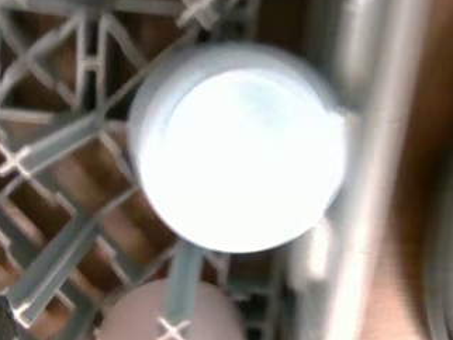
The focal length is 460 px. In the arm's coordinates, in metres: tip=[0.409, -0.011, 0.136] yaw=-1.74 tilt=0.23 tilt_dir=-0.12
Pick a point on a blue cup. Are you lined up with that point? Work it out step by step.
Blue cup: at (237, 146)
Spot straight below the gripper: (238, 246)
Offset right in the picture ≈ -0.001 m
Offset up in the picture ≈ 0.029 m
Picture right, in the arm's axes = (cos(yaw), sin(yaw)) = (cos(-1.74), sin(-1.74)) = (-0.168, -0.986)
Picture up, in the arm's axes = (-sin(yaw), cos(yaw)) = (0.986, -0.168)
Move = offset right × picture right + offset up × picture up = -0.001 × (-0.168, -0.986) + 0.029 × (0.986, -0.168) = (0.029, -0.004) m
Goal = tip + move = (0.409, -0.011) + (0.029, -0.004) = (0.438, -0.015) m
Length of the move = √(0.029² + (-0.004)²) = 0.029 m
Lined up (within 0.02 m)? 0.029 ≥ 0.02, so no
